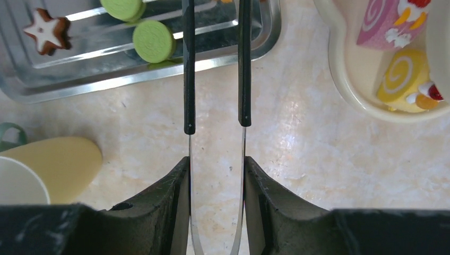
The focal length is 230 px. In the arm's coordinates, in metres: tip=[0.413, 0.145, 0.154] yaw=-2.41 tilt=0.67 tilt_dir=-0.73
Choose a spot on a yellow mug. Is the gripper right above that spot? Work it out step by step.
Yellow mug: at (61, 159)
Spot straight below the gripper: (230, 123)
Offset right in the picture ~ -0.173 m
Offset up in the picture ~ -0.031 m
Picture right, in the arm's axes = (cos(yaw), sin(yaw)) = (cos(-2.41), sin(-2.41)) = (-0.744, -0.668)
Picture up, in the arm's axes = (-sin(yaw), cos(yaw)) = (0.668, -0.744)
Move = offset right * picture right + offset up * picture up = -0.173 * (-0.744, -0.668) + (-0.031) * (0.668, -0.744) = (0.108, 0.139) m
New position = tip + move = (0.413, 0.145) + (0.108, 0.139) = (0.521, 0.284) m
Length of the move = sqrt(0.108**2 + 0.139**2) = 0.176 m
Lined up (within 0.02 m)? 0.176 >= 0.02, so no
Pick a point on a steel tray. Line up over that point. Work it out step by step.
Steel tray: at (102, 65)
Spot straight below the gripper: (230, 123)
Offset right in the picture ~ -0.157 m
Offset up in the picture ~ 0.069 m
Picture right, in the arm's axes = (cos(yaw), sin(yaw)) = (cos(-2.41), sin(-2.41)) = (-0.744, -0.668)
Picture up, in the arm's axes = (-sin(yaw), cos(yaw)) = (0.668, -0.744)
Move = offset right * picture right + offset up * picture up = -0.157 * (-0.744, -0.668) + 0.069 * (0.668, -0.744) = (0.163, 0.054) m
New position = tip + move = (0.413, 0.145) + (0.163, 0.054) = (0.576, 0.199) m
Length of the move = sqrt(0.163**2 + 0.054**2) = 0.172 m
Lined up before the move (within 0.02 m)? 0.172 >= 0.02, so no
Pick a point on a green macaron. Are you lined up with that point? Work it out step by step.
Green macaron: at (154, 41)
Spot straight below the gripper: (230, 123)
Offset right in the picture ~ -0.086 m
Offset up in the picture ~ 0.095 m
Picture right, in the arm's axes = (cos(yaw), sin(yaw)) = (cos(-2.41), sin(-2.41)) = (-0.744, -0.668)
Picture up, in the arm's axes = (-sin(yaw), cos(yaw)) = (0.668, -0.744)
Move = offset right * picture right + offset up * picture up = -0.086 * (-0.744, -0.668) + 0.095 * (0.668, -0.744) = (0.127, -0.013) m
New position = tip + move = (0.413, 0.145) + (0.127, -0.013) = (0.540, 0.132) m
Length of the move = sqrt(0.127**2 + (-0.013)**2) = 0.128 m
Lined up (within 0.02 m)? 0.128 >= 0.02, so no
